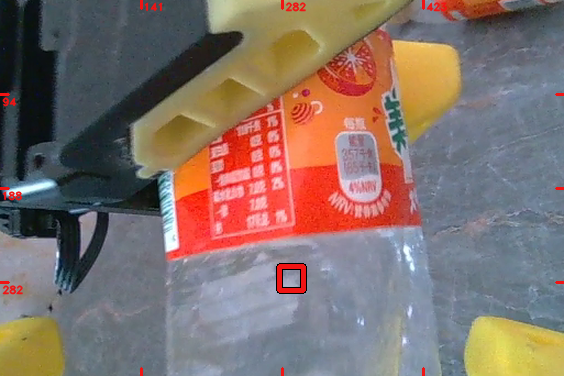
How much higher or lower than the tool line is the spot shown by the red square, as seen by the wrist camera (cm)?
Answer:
About 2.3 cm up.
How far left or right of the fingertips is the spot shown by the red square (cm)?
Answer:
For the spot shown by the red square: 0.5 cm right.
